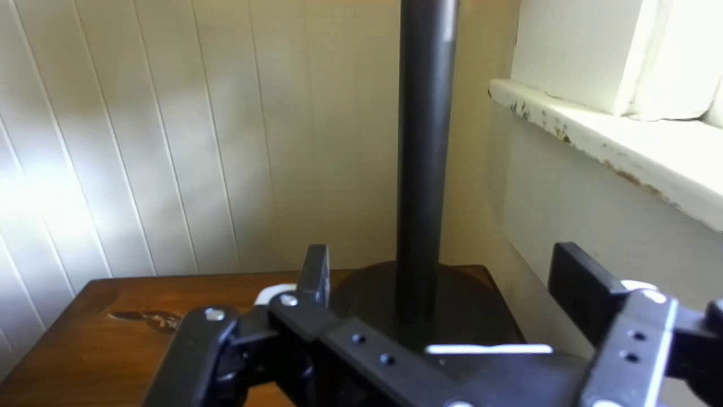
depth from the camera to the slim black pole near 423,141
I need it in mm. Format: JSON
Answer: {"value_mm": 253}
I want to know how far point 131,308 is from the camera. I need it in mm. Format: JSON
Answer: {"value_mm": 372}
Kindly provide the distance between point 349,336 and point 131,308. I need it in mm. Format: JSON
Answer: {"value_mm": 352}
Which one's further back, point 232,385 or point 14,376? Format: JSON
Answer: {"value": "point 14,376"}
